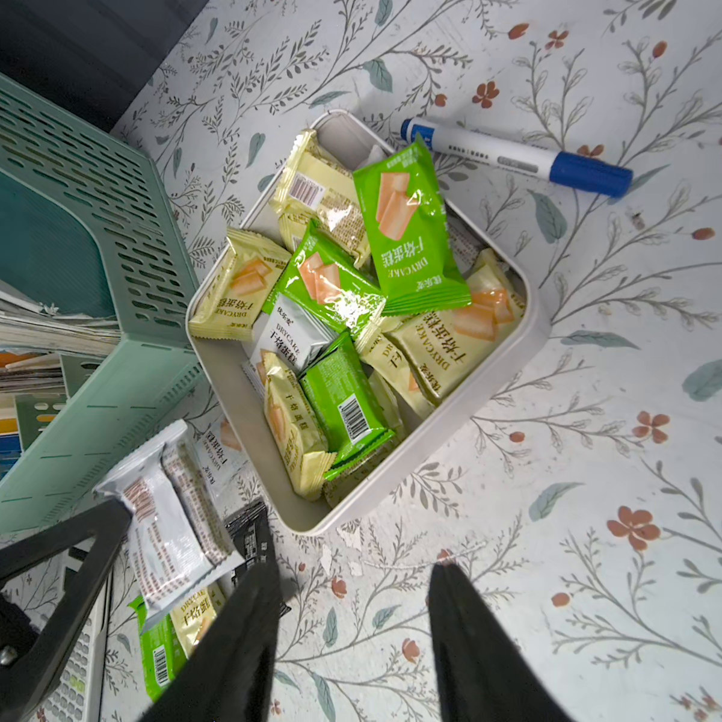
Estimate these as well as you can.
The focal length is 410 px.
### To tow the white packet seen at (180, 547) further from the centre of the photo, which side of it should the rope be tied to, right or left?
Left.

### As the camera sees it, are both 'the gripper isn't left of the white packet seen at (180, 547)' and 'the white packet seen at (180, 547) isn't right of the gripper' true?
Yes.

